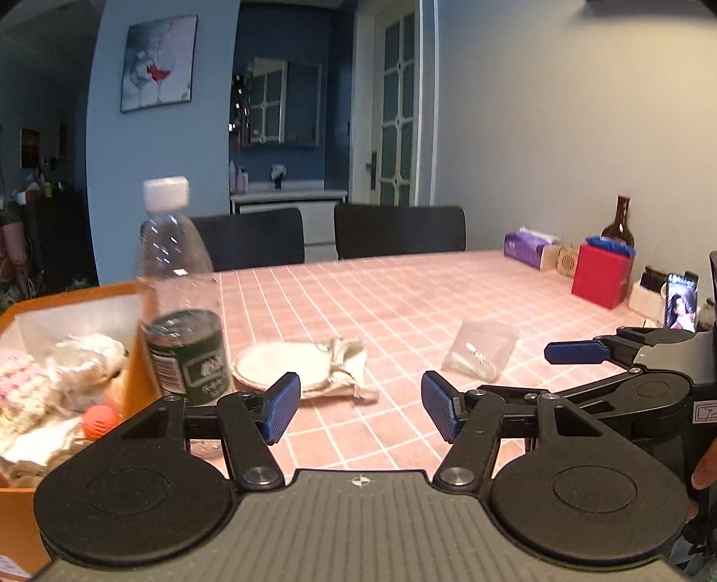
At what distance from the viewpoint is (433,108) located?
3.961 feet

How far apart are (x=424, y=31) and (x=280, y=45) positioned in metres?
1.380

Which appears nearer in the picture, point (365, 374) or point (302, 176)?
point (365, 374)

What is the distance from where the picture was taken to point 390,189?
1.826m

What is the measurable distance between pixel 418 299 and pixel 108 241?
1817 millimetres

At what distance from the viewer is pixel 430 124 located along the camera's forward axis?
1.244 metres

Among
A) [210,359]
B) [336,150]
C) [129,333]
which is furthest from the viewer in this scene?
[336,150]

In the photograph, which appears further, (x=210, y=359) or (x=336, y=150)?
(x=336, y=150)

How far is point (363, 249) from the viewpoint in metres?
0.894

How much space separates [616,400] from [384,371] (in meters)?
0.287

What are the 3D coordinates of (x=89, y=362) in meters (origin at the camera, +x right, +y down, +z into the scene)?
(-0.238, 0.057, 0.214)

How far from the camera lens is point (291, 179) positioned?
7.774 feet

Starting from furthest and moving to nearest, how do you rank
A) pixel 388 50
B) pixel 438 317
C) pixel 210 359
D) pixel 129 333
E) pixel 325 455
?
1. pixel 388 50
2. pixel 438 317
3. pixel 129 333
4. pixel 325 455
5. pixel 210 359

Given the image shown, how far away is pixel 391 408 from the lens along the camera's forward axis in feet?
1.054

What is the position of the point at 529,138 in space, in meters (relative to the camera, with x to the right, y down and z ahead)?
(0.497, -0.477, 0.834)

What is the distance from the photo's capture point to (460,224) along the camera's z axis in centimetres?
94.9

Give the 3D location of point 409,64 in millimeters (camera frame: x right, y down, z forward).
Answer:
(238, -1212, 1426)

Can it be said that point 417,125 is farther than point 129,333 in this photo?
Yes

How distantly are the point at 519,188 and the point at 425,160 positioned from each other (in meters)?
0.512

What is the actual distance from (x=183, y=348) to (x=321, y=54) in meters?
2.652

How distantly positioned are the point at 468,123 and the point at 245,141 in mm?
1638

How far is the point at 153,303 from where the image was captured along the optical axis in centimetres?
18.3

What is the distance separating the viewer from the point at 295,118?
2192 millimetres
